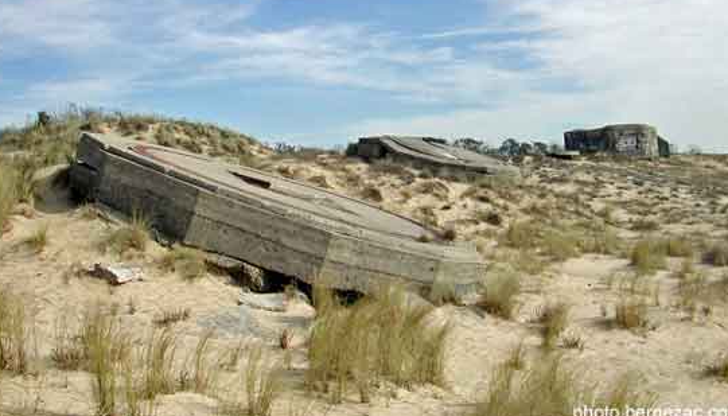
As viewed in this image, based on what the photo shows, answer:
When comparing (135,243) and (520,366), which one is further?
(135,243)

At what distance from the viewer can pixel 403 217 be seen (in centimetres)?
941

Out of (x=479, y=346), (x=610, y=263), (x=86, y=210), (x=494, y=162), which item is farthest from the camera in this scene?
(x=494, y=162)

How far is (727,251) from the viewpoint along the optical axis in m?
10.5

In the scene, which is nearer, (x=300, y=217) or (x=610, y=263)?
(x=300, y=217)

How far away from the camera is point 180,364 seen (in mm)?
4414

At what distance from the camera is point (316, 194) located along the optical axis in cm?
927

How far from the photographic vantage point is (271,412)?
11.9 ft

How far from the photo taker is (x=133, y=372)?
13.1 ft

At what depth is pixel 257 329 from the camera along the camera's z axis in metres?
5.61

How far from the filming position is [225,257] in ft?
21.6

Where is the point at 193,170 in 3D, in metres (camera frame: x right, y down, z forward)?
(-1.96, -0.43, 7.76)

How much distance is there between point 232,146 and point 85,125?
3.17 m

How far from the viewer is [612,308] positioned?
303 inches

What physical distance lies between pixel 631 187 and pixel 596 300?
12.8m

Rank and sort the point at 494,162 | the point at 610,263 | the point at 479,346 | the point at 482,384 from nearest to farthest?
the point at 482,384, the point at 479,346, the point at 610,263, the point at 494,162

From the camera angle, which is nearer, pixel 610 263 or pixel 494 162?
pixel 610 263

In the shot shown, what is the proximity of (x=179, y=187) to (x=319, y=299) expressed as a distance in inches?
72.6

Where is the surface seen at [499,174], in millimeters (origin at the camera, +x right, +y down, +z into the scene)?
(3456, -855, 17213)

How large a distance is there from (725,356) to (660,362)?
1.92 feet

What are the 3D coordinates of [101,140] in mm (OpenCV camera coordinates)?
(-3020, -774, 7788)

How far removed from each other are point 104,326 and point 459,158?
49.1 feet

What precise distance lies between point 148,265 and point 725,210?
1487 centimetres
